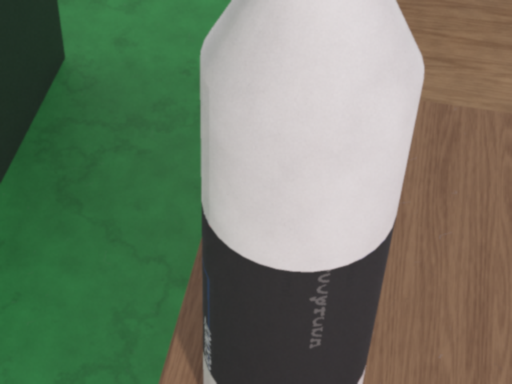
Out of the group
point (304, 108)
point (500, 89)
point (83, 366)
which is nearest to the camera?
point (304, 108)

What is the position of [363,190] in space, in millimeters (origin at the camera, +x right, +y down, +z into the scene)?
(42, 0, 382)

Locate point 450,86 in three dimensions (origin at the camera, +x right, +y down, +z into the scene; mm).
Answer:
(280, -152, 1402)

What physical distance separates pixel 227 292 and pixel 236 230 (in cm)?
4.5

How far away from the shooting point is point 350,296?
1.416 ft

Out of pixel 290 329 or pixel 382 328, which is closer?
pixel 290 329

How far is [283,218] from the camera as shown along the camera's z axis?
1.269ft

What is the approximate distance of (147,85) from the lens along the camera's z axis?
2093mm

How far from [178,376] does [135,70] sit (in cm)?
163.0

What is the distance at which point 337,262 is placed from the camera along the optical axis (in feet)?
1.341

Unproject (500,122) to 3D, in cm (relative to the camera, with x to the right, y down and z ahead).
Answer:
(17.9, -5.1, 71.3)

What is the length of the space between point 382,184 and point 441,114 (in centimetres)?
34.4

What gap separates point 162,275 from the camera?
5.681 feet

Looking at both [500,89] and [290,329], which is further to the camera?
[500,89]

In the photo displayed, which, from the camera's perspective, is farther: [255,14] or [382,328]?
[382,328]

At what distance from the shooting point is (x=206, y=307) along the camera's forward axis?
474mm

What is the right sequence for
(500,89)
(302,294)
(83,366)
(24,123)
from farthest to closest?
(24,123) → (83,366) → (500,89) → (302,294)

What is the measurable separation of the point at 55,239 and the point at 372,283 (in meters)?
1.406

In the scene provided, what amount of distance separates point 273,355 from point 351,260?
0.072m

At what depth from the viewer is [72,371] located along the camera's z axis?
5.205ft

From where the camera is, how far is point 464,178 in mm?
672

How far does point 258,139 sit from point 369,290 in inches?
4.46

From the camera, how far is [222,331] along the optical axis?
46.6 centimetres
